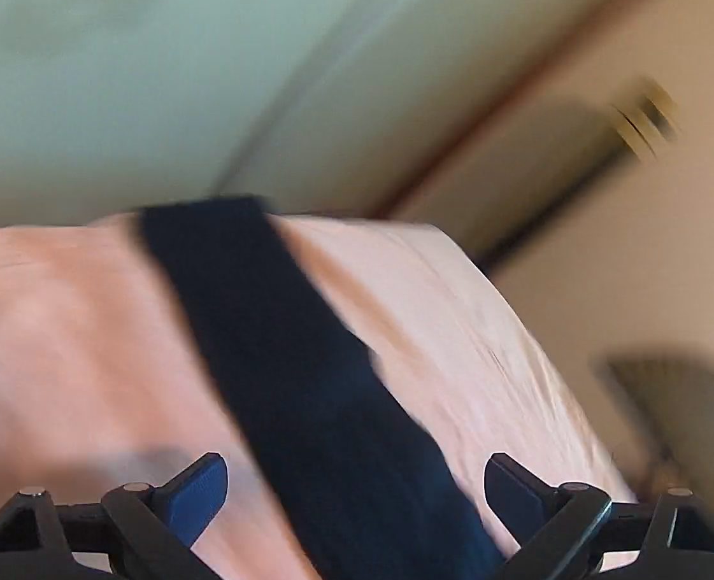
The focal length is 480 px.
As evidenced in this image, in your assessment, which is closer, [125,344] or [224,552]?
[224,552]

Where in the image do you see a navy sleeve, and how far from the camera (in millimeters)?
(312, 381), 228 millimeters

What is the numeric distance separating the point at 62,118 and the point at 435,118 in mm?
900

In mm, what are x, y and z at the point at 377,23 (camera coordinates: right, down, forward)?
(27, -363, 572)

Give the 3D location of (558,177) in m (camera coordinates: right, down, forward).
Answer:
(0.462, -0.268, 1.013)

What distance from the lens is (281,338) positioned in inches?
9.20

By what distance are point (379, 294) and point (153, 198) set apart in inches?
16.34

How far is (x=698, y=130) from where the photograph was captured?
1.000 m

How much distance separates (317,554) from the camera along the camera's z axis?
0.167m

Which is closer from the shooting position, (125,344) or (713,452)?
(125,344)

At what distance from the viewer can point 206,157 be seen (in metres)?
0.606

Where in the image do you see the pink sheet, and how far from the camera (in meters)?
[13,356], 0.130 meters

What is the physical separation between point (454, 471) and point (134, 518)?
22.3 cm

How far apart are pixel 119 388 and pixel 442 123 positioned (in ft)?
3.743

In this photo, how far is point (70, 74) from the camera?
339mm

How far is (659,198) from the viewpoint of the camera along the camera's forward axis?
1075 mm

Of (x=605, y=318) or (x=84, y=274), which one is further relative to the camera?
(x=605, y=318)

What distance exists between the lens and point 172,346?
0.609ft

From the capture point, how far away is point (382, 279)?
1.125ft
